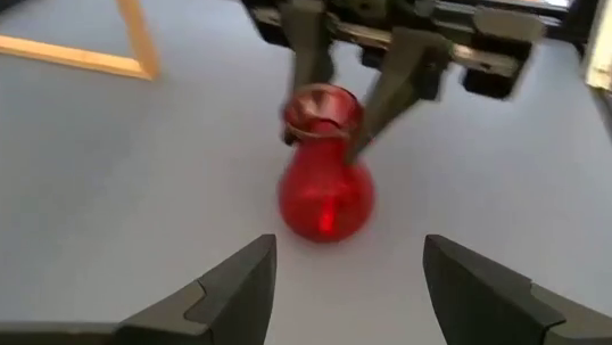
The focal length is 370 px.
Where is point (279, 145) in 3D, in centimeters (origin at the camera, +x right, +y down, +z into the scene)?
(-2.4, -2.4, 33.1)

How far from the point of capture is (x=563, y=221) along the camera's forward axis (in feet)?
0.922

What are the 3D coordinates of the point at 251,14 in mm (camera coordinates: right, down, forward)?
(-35, -103, 244)

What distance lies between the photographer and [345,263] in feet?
0.825

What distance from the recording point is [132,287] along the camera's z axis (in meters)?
0.236

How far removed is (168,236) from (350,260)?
13.0 cm

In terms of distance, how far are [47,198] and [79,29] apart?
278 millimetres

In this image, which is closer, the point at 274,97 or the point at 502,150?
the point at 502,150

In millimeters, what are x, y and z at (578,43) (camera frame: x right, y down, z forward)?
(356, -168, 474)

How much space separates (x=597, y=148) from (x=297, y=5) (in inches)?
12.47

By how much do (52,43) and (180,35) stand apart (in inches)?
5.65

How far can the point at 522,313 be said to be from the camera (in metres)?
0.061

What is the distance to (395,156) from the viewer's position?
325mm

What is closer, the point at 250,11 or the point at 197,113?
the point at 250,11

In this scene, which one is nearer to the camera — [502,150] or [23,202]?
[23,202]

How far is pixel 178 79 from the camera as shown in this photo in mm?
396

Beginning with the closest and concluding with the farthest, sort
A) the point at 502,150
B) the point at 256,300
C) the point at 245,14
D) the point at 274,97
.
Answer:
the point at 256,300
the point at 502,150
the point at 274,97
the point at 245,14

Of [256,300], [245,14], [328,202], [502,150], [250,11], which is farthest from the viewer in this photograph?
[245,14]

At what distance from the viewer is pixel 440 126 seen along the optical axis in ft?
1.167

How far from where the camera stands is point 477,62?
196 millimetres

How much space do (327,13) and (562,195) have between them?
245 mm

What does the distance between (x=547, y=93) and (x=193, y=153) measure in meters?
0.379

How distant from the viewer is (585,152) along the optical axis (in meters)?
0.337
